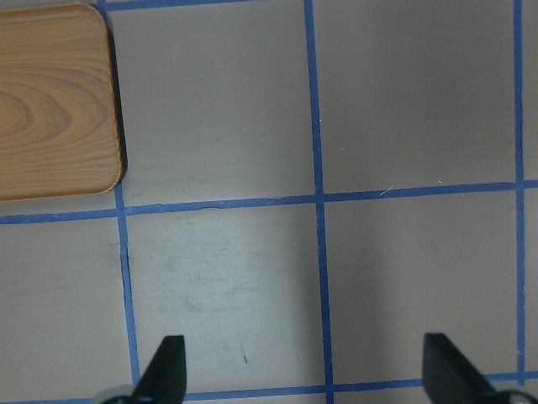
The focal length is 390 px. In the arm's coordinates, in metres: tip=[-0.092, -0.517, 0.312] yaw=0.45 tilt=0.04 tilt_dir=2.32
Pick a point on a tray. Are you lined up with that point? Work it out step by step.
Tray: at (60, 149)
Where the gripper would land: (285, 233)
Gap right in the image ≈ -0.268 m
Gap up in the image ≈ 0.104 m
Image right, in the arm's axes = (cos(yaw), sin(yaw)) = (cos(0.45), sin(0.45)) = (0.900, 0.435)
Image up, in the arm's axes = (-sin(yaw), cos(yaw)) = (-0.435, 0.900)
Move = gap right × image right + gap up × image up = -0.268 × (0.900, 0.435) + 0.104 × (-0.435, 0.900) = (-0.286, -0.023) m
New position = tip + move = (-0.092, -0.517) + (-0.286, -0.023) = (-0.378, -0.540) m
Length of the move = √((-0.286)² + (-0.023)²) = 0.287 m
Lined up (within 0.02 m)? 0.287 ≥ 0.02, so no
